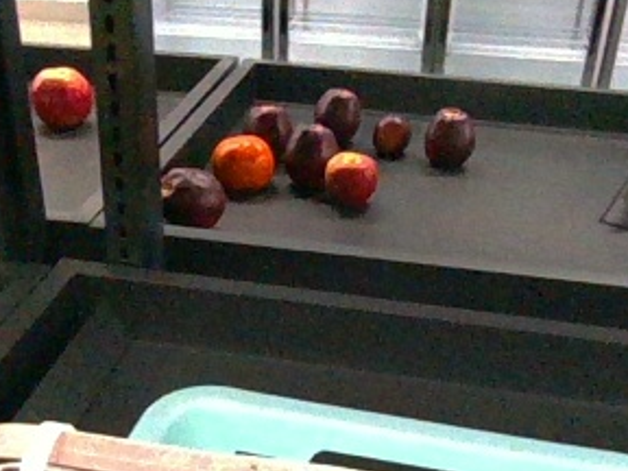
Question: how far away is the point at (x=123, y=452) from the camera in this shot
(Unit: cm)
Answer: 27.9 cm

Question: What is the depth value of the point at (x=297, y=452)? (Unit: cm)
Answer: 45.6 cm

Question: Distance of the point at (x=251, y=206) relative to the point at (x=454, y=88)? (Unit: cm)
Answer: 53.8 cm

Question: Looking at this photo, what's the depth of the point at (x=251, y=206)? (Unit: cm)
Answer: 122.3 cm

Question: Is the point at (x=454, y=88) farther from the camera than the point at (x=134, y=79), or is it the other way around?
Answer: The point at (x=454, y=88)

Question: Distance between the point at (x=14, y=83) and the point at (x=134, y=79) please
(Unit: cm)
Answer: 15.4 cm

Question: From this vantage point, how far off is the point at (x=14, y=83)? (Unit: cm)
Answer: 86.3 cm

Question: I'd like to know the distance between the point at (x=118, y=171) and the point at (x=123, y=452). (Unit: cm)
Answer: 58.3 cm

